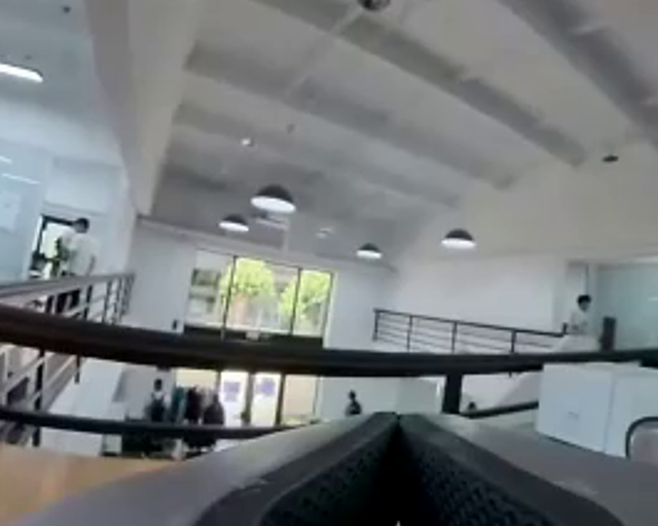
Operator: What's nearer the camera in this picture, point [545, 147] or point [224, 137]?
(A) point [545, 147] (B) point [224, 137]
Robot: A
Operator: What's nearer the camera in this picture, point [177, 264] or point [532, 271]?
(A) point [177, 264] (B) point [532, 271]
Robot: B
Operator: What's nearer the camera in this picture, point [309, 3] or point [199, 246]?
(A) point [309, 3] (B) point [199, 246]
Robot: A
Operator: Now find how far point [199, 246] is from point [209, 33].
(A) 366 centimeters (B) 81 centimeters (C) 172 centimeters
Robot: A
